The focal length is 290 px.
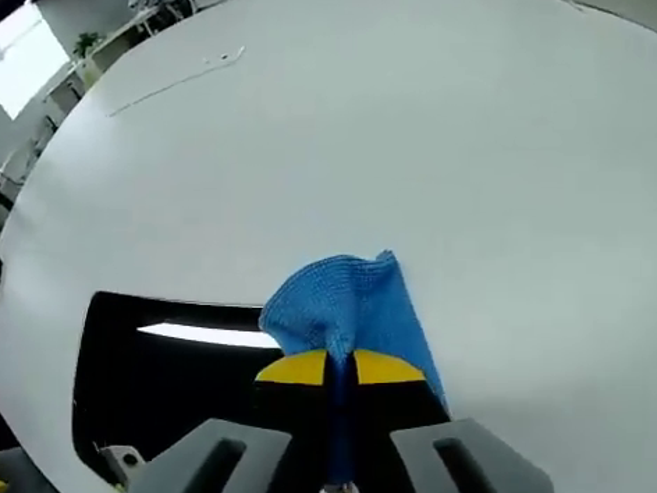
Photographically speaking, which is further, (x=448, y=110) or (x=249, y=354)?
(x=448, y=110)

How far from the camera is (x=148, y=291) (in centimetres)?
19.1

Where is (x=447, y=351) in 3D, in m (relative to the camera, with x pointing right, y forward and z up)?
(0.062, 0.139, -0.056)

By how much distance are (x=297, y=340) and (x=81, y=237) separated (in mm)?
296

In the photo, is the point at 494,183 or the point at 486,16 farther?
the point at 486,16

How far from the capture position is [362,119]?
0.23 m

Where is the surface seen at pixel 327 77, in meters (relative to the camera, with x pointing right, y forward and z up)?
(0.000, 0.272, 0.177)

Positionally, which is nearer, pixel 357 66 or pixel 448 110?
pixel 448 110

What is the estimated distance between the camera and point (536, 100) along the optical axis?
20.5 cm

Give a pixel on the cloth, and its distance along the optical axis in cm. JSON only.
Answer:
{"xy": [344, 304], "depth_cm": 11.6}

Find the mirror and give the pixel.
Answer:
(176, 390)

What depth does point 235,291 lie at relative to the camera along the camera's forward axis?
0.18 meters

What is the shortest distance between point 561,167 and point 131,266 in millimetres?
359

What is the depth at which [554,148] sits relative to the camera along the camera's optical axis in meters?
0.18

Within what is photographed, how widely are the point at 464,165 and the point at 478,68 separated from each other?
0.15 m

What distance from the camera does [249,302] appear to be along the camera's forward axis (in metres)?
0.17

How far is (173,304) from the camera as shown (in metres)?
0.18

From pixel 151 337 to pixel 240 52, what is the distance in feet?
1.34

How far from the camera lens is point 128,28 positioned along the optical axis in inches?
89.35
